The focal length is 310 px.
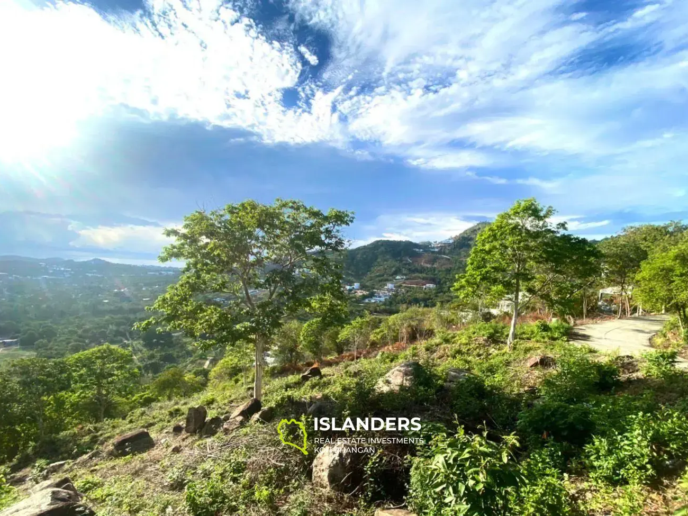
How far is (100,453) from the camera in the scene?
33.7 ft

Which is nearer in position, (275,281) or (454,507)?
(454,507)

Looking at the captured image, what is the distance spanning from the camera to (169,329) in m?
9.83

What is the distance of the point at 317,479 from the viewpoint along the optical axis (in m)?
5.13

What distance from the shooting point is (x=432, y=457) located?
4.32m

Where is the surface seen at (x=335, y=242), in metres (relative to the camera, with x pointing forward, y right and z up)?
(10.45, -0.30, 0.50)

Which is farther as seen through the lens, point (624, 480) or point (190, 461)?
point (190, 461)

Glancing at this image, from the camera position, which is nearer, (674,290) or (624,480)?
(624,480)

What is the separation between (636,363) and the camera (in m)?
8.88

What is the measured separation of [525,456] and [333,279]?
268 inches

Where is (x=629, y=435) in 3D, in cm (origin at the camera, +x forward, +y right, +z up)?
(380, 354, -221)

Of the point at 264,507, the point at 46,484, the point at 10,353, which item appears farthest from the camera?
the point at 10,353

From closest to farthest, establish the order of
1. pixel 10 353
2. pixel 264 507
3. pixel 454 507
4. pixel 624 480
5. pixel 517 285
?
pixel 454 507 < pixel 624 480 < pixel 264 507 < pixel 517 285 < pixel 10 353

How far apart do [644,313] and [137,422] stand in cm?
3574

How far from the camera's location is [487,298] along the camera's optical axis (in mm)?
14222

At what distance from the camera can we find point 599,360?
9.78 m

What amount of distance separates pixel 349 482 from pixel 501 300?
11.5 m

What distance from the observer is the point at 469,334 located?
16772 millimetres

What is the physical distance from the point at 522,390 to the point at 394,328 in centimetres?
1992

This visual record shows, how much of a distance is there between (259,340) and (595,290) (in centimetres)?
2882

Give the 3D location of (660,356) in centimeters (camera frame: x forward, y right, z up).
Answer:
(735, 758, -238)

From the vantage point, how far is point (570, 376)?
6.95 metres

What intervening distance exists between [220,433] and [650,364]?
10.9 metres
